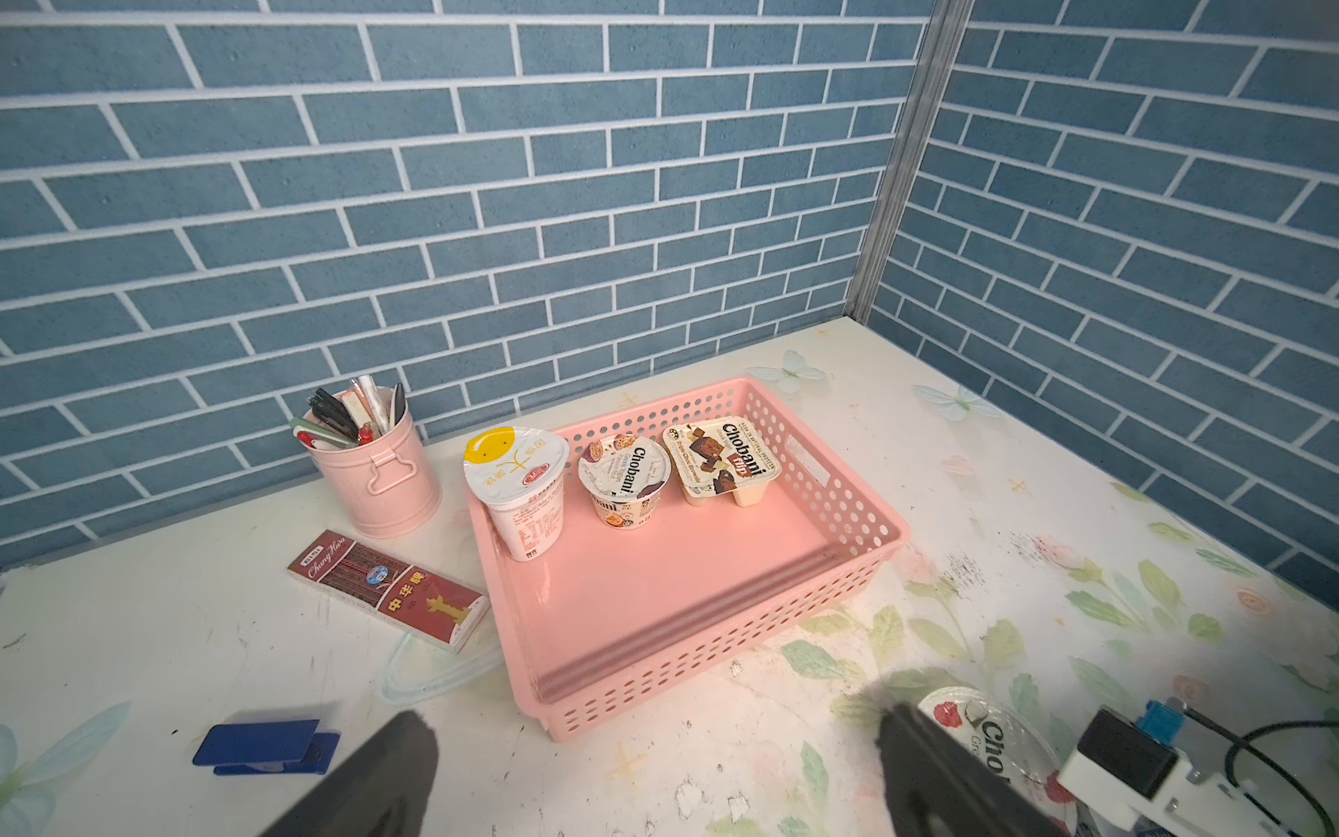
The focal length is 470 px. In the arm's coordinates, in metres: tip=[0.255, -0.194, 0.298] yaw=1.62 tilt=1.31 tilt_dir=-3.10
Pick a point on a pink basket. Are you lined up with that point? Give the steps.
Pink basket: pixel (689, 653)
Where the gripper would land if it went straight down: below the image
Gap right in the image ≈ 0.036 m
Gap up in the image ≈ 0.129 m
Image right, in the arm's axes = (cos(yaw), sin(yaw)) = (cos(1.62), sin(1.62)) = (-0.049, 0.999)
Image up, in the arm's axes = (-sin(yaw), cos(yaw)) = (-0.999, -0.049)
Move = gap right · image right + gap up · image up = 0.036 · (-0.049, 0.999) + 0.129 · (-0.999, -0.049) = (-0.131, 0.030) m
Goal = tip + move = (0.255, -0.194) + (-0.131, 0.030) = (0.124, -0.164) m
Distance to move = √((-0.131)² + 0.030²) = 0.134 m
Lined up (within 0.02 m)? 0.134 ≥ 0.02, so no
